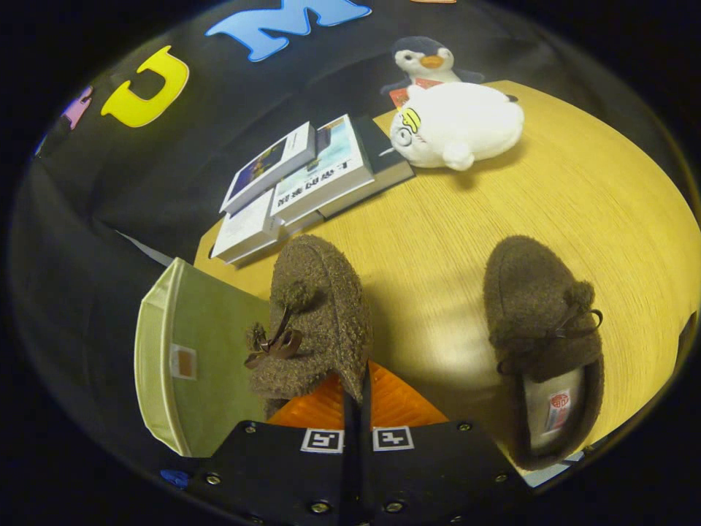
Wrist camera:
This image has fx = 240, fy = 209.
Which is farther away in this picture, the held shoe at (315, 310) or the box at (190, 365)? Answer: the box
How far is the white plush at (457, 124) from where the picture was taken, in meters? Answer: 0.218m
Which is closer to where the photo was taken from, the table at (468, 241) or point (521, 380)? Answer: point (521, 380)
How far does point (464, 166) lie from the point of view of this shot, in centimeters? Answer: 23.6cm
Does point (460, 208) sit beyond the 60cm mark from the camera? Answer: no
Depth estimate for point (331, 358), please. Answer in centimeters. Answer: 10.7cm
